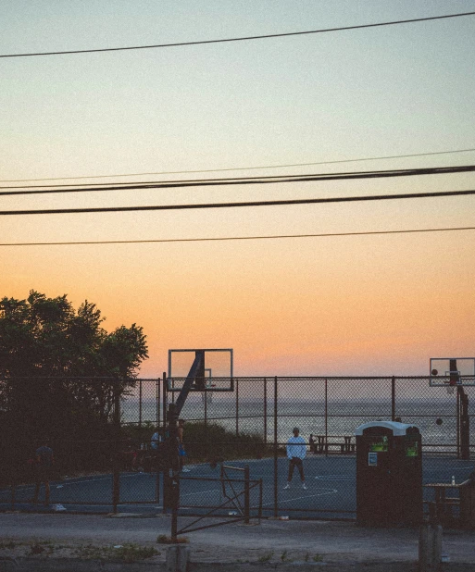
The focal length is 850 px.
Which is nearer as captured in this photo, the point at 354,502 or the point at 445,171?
the point at 445,171

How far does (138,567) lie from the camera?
762cm

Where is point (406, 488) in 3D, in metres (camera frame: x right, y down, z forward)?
(3.44, 4.11, 17.26)

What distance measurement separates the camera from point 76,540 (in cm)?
1503

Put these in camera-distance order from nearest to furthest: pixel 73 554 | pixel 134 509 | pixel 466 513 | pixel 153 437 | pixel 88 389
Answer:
pixel 73 554 → pixel 466 513 → pixel 134 509 → pixel 153 437 → pixel 88 389

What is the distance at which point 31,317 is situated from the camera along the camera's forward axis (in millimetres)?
40097

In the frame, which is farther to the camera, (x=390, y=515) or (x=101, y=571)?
(x=390, y=515)

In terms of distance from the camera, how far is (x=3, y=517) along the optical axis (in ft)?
62.6

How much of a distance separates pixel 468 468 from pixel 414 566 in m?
32.3

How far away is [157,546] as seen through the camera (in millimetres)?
14355

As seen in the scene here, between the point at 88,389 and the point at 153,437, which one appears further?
the point at 88,389

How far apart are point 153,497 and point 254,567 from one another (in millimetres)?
17338

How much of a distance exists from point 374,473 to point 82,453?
17.1m

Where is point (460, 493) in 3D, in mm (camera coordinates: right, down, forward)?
(4429, 4127, 16874)

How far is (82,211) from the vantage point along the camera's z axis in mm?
16197

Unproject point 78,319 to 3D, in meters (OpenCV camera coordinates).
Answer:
(-7.62, 1.62, 40.89)

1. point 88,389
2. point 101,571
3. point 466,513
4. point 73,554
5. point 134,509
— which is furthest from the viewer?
point 88,389

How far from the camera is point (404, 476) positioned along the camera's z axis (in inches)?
678

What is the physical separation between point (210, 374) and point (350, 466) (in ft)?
33.1

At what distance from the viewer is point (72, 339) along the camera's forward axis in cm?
3938

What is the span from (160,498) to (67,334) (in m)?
17.2

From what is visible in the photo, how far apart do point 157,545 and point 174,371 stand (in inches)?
582

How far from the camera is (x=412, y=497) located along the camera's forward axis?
1721 centimetres
